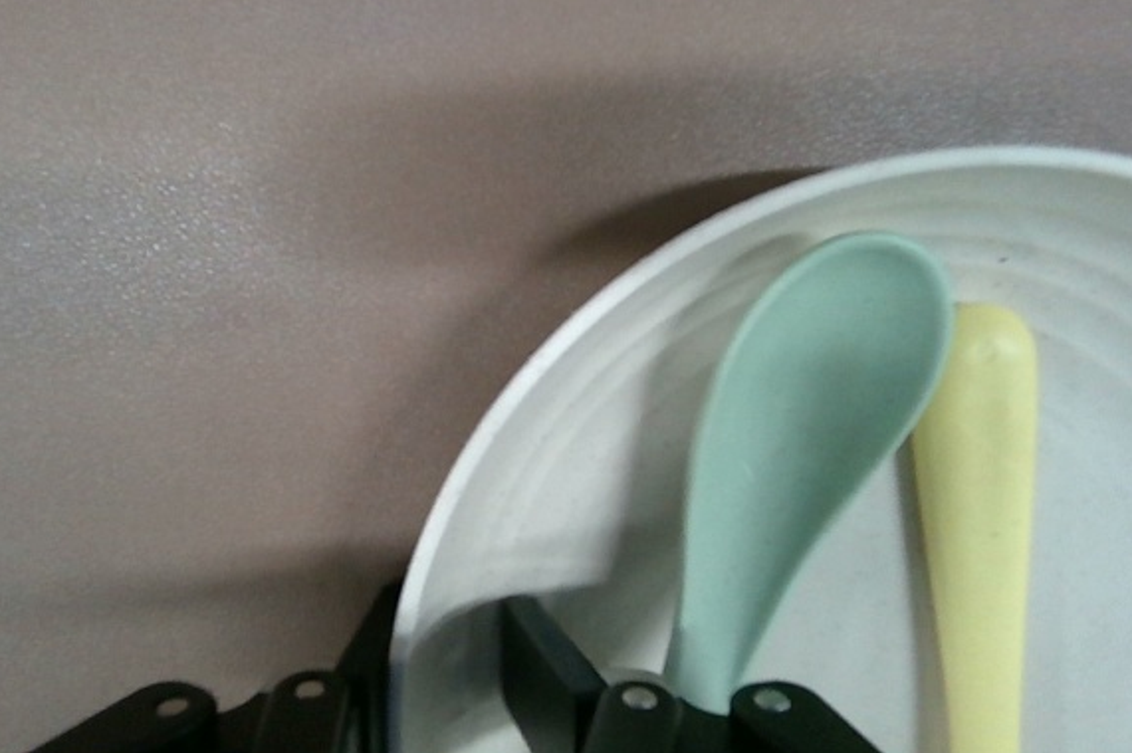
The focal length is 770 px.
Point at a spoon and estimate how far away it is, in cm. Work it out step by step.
Position in the image: (833, 361)
Opposite edges: (680, 596), (914, 244)
Apparent size = √((914 − 680)² + (596 − 244)²) = 423 px
True size ≈ 7.1 cm
Depth = focal length × true size ÷ apparent size = 770 × 7.1 ÷ 423 = 12.9 cm
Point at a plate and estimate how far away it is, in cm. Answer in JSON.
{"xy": [560, 500], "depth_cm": 14.0}
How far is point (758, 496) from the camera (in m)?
0.13
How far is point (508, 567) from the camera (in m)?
0.14
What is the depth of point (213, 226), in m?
0.14
